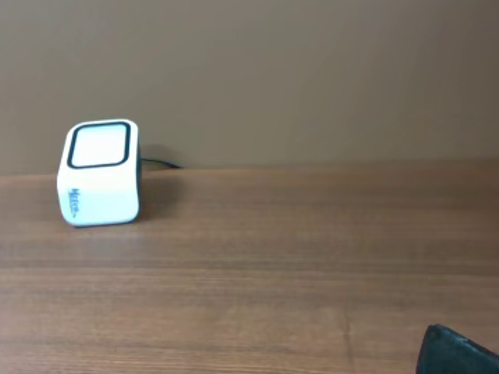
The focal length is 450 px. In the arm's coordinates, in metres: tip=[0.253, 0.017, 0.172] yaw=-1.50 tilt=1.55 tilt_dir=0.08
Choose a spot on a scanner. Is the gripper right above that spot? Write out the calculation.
Scanner: at (102, 174)
Where the gripper would land: below the picture
Gap right in the picture ≈ -0.124 m
Gap up in the picture ≈ 0.386 m
Picture right, in the arm's axes = (cos(yaw), sin(yaw)) = (cos(-1.50), sin(-1.50)) = (0.071, -0.997)
Picture up, in the arm's axes = (-sin(yaw), cos(yaw)) = (0.997, 0.071)
Move = gap right * picture right + gap up * picture up = -0.124 * (0.071, -0.997) + 0.386 * (0.997, 0.071) = (0.376, 0.151) m
Target = tip + move = (0.253, 0.017) + (0.376, 0.151) = (0.629, 0.168) m
Length of the move = sqrt(0.376^2 + 0.151^2) = 0.405 m
Lined up (within 0.02 m)? 0.405 >= 0.02, so no
